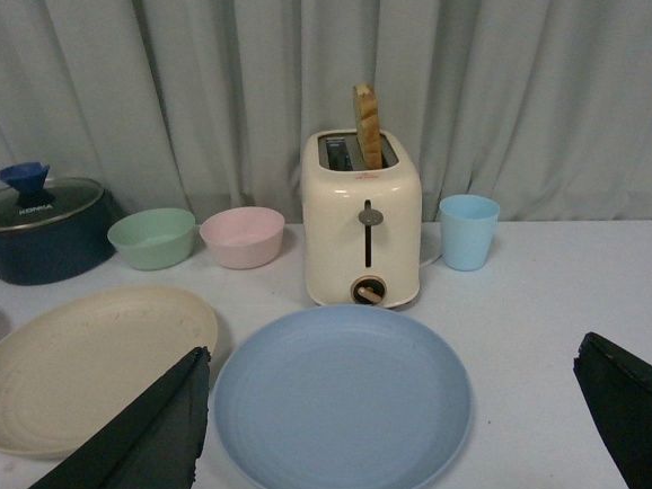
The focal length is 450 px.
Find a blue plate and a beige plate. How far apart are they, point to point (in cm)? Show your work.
Blue plate: pixel (343, 400), depth ≈ 41.0 cm
Beige plate: pixel (64, 372), depth ≈ 45.0 cm
Difference in the image plane ≈ 28.1 cm
Depth difference = 45.0 - 41.0 = 4.0 cm
Total distance = sqrt(difference in the image plane^2 + depth difference^2) = sqrt(28.1^2 + 4.0^2) = 28.4 cm
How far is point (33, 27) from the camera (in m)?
0.56
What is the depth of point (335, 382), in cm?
42.9
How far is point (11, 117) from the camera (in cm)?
62.7
